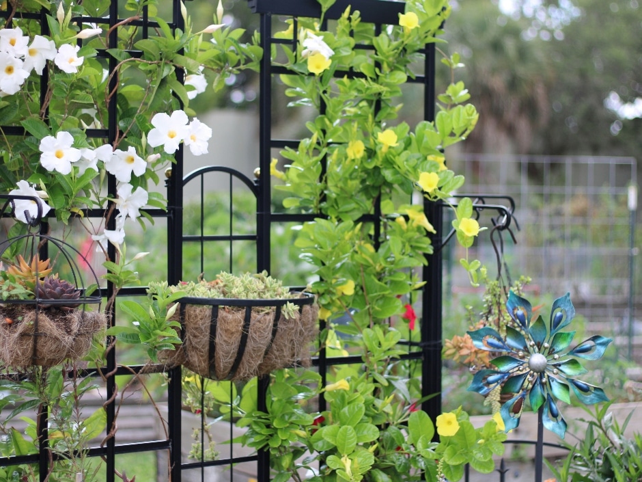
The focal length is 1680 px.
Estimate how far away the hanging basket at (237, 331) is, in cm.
391.4
